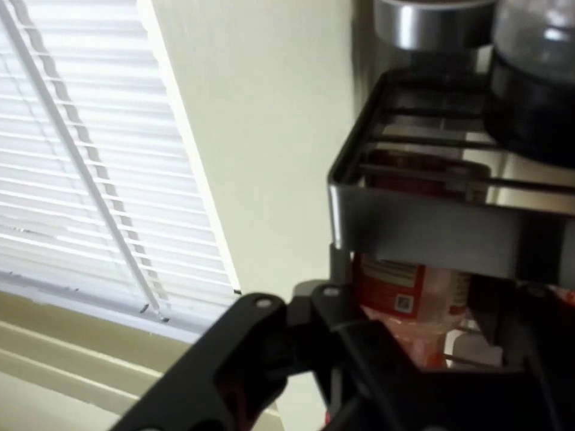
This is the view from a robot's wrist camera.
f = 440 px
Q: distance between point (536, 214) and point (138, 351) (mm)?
664 mm

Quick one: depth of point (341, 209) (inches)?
4.8 in

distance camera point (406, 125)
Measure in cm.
14.5 cm

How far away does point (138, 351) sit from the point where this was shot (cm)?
67.0 cm

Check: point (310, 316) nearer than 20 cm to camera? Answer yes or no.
yes

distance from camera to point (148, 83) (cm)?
34.7 cm

